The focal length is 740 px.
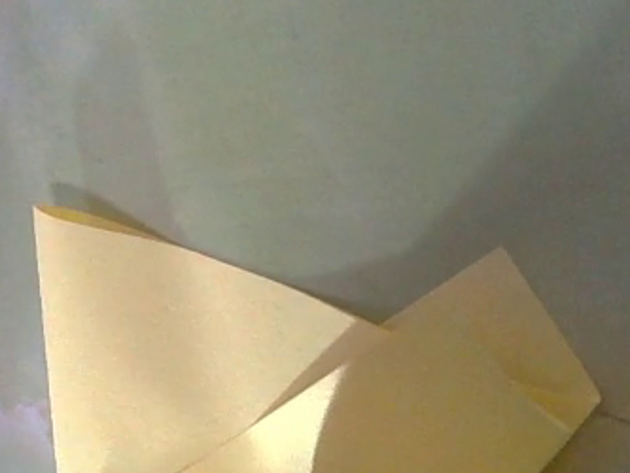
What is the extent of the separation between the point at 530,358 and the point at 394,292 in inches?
0.57

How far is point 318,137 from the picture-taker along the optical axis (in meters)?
0.07

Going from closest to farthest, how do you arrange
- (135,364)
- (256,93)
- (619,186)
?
1. (619,186)
2. (256,93)
3. (135,364)

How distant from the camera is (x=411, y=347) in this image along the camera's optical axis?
73mm

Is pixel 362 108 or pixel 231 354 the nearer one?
pixel 362 108

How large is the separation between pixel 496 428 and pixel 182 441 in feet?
0.16

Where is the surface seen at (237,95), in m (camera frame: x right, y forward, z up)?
(-0.008, 0.080, 0.015)

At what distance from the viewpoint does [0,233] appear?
0.414 feet

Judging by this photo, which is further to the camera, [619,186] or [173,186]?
[173,186]

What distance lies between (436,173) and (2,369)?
0.11 meters

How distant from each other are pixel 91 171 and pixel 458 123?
0.191 ft

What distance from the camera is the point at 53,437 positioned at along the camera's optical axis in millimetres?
128

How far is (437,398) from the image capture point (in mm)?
72

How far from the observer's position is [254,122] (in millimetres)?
79

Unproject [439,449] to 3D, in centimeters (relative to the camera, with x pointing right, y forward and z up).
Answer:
(1.2, 7.4, -2.1)

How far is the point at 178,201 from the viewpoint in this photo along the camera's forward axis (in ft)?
0.30

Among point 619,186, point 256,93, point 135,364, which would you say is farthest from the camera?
point 135,364

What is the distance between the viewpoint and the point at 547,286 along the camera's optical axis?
0.06m

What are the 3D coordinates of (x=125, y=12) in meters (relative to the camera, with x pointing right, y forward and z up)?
(-0.023, 0.089, 0.027)

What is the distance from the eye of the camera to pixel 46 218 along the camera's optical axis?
111mm

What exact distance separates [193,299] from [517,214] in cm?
4.6

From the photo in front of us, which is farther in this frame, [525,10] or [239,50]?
[239,50]
